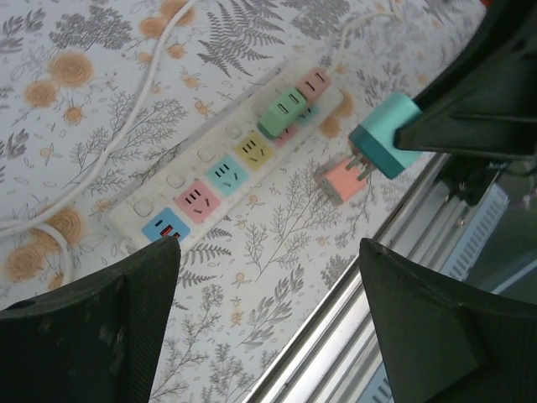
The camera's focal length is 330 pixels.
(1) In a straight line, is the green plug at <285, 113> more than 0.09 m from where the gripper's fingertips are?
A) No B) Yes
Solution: B
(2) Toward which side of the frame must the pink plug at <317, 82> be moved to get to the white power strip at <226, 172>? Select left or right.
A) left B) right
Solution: A
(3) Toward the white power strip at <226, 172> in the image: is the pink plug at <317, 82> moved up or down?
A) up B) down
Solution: B
